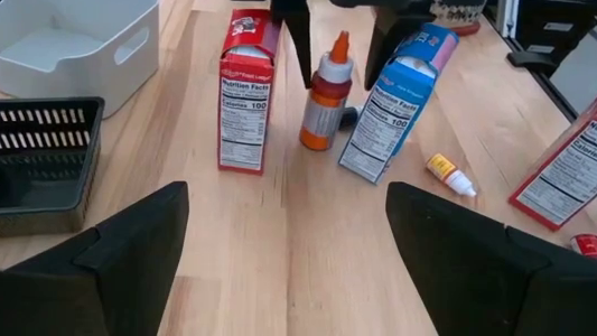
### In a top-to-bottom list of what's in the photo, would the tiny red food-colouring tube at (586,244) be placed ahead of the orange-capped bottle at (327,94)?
no

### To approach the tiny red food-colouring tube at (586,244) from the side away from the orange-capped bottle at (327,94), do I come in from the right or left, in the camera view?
right

